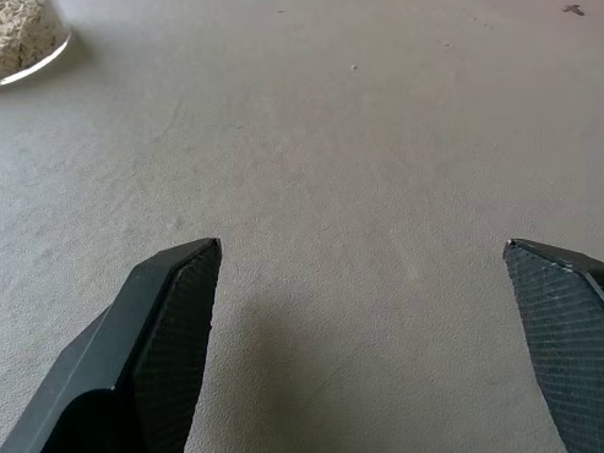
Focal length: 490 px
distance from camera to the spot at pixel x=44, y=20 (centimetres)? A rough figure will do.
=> 18 centimetres.
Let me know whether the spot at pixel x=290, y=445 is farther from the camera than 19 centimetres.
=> No.
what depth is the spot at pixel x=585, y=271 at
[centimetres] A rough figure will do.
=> 7 centimetres.
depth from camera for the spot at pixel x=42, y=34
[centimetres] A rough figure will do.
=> 18 centimetres.
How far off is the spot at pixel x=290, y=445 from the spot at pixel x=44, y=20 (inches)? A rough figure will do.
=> 7 inches.
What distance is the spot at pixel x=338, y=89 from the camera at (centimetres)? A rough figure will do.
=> 16 centimetres.
